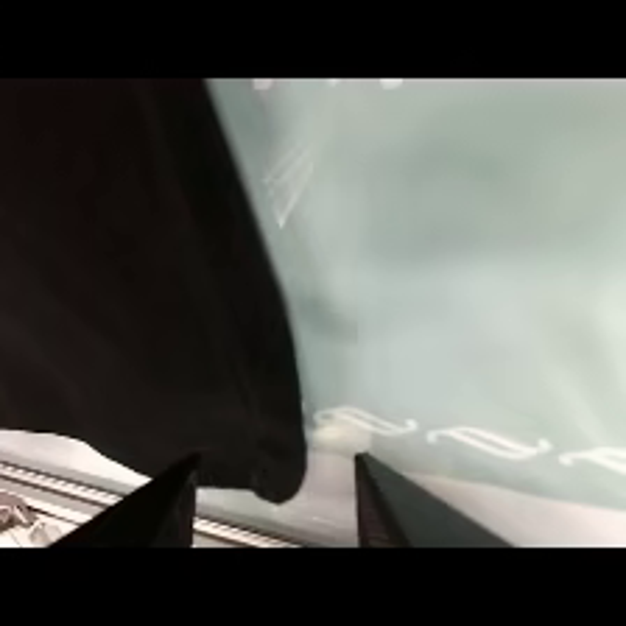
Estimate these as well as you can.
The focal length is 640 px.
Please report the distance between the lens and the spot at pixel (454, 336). 18.4 centimetres
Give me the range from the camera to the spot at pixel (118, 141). 18.5 centimetres
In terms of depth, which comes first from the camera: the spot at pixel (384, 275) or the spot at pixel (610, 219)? The spot at pixel (610, 219)
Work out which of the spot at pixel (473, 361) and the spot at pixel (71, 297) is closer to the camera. The spot at pixel (473, 361)
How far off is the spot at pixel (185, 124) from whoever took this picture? 17.1 centimetres
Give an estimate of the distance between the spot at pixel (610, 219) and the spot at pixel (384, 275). 5.8 centimetres
